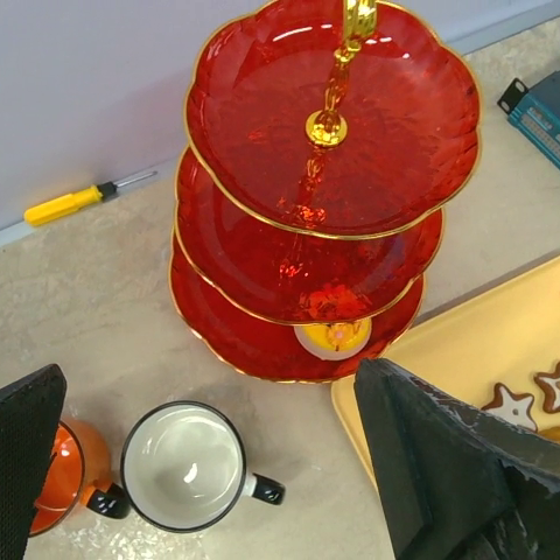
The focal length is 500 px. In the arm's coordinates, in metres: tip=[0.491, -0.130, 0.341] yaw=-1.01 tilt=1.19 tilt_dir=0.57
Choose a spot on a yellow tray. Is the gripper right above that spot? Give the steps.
Yellow tray: at (499, 338)
Going straight down, the gripper lands at: (244, 439)
Error right in the image ≈ 0.241 m
Error up in the image ≈ 0.090 m
Image right, in the arm's axes = (cos(yaw), sin(yaw)) = (cos(-1.01), sin(-1.01)) = (0.532, -0.847)
Image up, in the arm's axes = (-sin(yaw), cos(yaw)) = (0.847, 0.532)
Move = error right × image right + error up × image up = 0.241 × (0.532, -0.847) + 0.090 × (0.847, 0.532) = (0.204, -0.156) m
New position = tip + move = (0.491, -0.130) + (0.204, -0.156) = (0.695, -0.286) m
Length of the move = √(0.204² + (-0.156)²) = 0.257 m
Lined up (within 0.02 m)? 0.257 ≥ 0.02, so no
